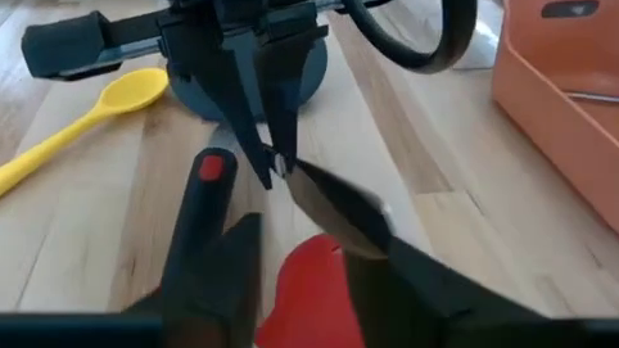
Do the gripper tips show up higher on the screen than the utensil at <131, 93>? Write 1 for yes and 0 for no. 0
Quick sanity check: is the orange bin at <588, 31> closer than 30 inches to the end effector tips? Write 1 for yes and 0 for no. 1
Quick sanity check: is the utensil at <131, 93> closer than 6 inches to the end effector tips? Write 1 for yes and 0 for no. 0
